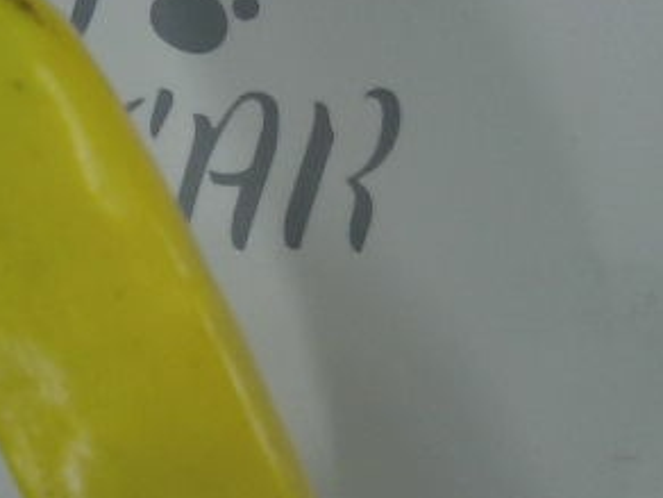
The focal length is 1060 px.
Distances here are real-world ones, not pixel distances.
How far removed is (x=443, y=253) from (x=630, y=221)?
0.033 metres

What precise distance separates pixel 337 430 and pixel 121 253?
72 mm

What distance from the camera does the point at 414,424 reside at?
19.0cm

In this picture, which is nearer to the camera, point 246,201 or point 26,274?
point 26,274

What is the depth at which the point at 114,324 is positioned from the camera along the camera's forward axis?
0.128 metres

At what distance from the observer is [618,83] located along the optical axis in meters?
0.194

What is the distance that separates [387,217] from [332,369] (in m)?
0.029

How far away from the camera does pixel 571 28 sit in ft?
0.635

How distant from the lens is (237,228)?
18.9 centimetres

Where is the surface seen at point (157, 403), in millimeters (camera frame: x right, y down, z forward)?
(-21, 19, 129)

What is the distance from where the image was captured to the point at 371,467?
0.189 metres

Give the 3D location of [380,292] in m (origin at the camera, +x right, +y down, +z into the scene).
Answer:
(0.008, 0.008, 0.190)

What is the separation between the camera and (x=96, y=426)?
0.128m

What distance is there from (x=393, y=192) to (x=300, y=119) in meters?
0.021

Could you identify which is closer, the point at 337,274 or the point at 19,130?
the point at 19,130

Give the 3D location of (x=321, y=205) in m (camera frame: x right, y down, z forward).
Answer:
(-0.002, -0.008, 0.190)

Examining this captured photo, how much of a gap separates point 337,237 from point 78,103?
0.070 meters

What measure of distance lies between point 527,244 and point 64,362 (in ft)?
0.308

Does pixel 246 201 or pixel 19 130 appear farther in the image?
pixel 246 201

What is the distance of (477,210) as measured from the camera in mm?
192

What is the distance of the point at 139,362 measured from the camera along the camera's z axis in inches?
5.06
